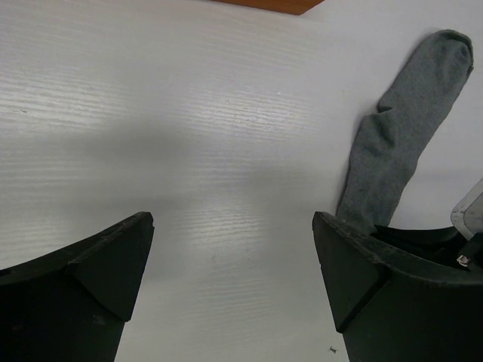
The distance separating the grey sock from the fingertips is 22 cm.
